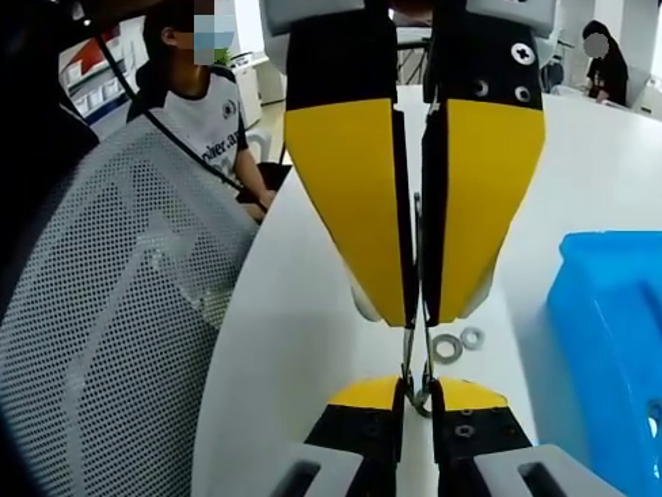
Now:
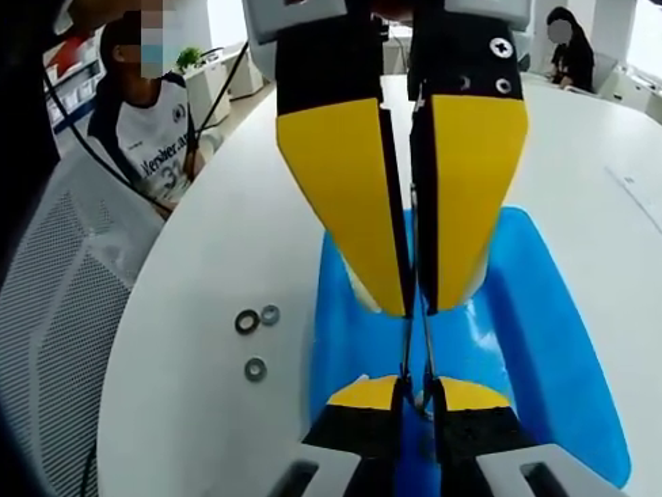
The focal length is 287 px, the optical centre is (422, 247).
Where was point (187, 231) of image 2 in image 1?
[303, 237]
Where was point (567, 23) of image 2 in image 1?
[603, 37]
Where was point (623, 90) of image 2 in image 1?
[651, 102]
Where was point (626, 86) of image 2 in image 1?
[654, 98]
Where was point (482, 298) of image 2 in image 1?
[645, 307]
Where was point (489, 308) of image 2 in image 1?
[652, 316]
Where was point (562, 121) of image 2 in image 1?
[634, 143]
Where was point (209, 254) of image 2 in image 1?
hidden
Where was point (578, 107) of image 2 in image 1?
[638, 128]
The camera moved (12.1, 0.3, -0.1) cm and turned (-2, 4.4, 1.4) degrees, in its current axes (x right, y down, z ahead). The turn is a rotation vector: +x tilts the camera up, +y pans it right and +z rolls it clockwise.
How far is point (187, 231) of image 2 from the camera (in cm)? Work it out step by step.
In image 1: (303, 237)
Lens distortion: too large to triangulate
Depth by eye ≈ 22.0 cm
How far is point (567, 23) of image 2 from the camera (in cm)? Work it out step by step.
In image 1: (603, 37)
Lens distortion: too large to triangulate
Depth by eye ≈ 131.4 cm
